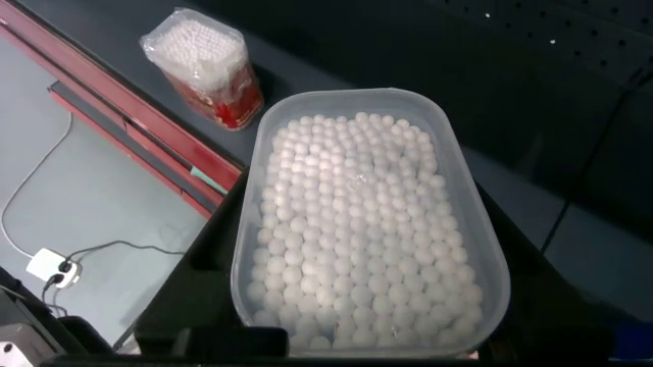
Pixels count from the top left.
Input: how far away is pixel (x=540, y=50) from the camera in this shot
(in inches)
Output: 13.8 in
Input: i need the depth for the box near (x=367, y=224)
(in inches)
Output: 3.7 in
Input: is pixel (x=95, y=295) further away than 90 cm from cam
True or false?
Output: true
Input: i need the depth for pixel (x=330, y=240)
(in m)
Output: 0.091 m
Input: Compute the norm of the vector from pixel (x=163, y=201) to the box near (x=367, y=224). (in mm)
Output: 1389 mm
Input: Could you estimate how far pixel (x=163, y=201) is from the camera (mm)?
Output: 1323 mm
